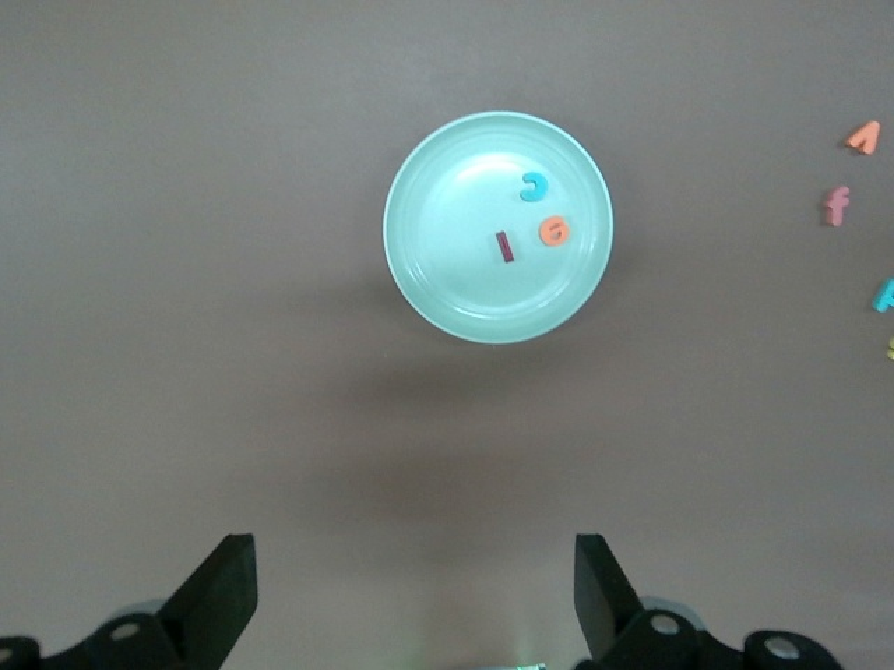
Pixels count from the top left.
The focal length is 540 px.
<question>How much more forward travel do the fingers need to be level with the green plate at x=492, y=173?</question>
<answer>It's 0.32 metres.</answer>
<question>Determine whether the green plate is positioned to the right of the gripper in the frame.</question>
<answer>yes</answer>
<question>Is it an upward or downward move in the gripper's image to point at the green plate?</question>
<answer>Up, as the camera sees it.</answer>
